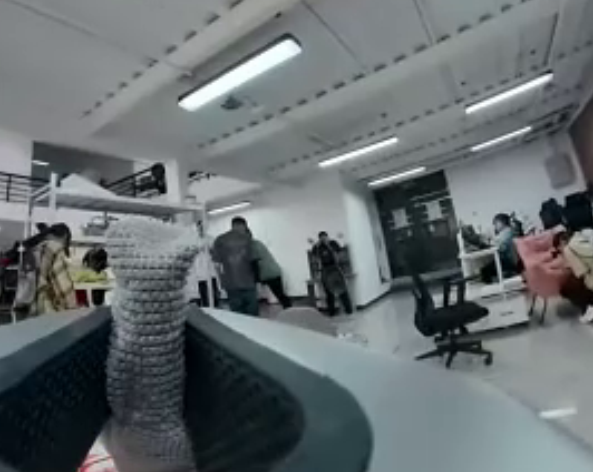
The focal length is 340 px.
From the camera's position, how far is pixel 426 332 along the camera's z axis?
10.257 feet

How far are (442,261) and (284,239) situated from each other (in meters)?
2.643

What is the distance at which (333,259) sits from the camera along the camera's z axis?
5765 millimetres

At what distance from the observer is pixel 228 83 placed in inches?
100.82

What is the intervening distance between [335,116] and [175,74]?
9.032 ft

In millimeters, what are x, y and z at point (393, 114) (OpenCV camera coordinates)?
(1545, -1738, 5171)

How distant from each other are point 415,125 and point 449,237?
6.105ft

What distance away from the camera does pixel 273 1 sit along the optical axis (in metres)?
2.004

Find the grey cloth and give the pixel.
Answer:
[150,348]

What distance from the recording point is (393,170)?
5970 mm

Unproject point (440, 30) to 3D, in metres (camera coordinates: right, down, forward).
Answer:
(1.611, -1.919, 3.173)

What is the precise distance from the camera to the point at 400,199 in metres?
6.182

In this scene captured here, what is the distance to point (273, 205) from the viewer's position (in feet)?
19.249

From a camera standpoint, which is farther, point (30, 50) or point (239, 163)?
point (239, 163)

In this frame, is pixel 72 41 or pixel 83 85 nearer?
pixel 72 41

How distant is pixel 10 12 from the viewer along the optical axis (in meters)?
1.373

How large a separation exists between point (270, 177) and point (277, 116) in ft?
3.929
